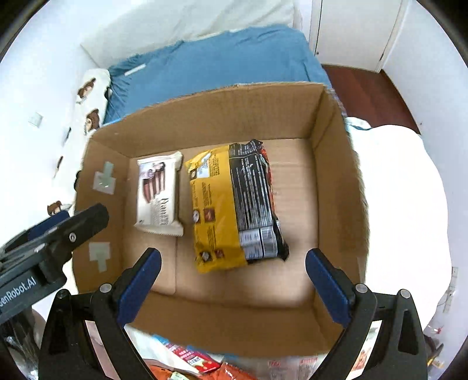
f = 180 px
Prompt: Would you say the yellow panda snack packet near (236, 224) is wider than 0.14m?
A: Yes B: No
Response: B: No

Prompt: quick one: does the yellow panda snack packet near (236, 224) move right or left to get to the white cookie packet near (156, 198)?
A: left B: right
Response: A: left

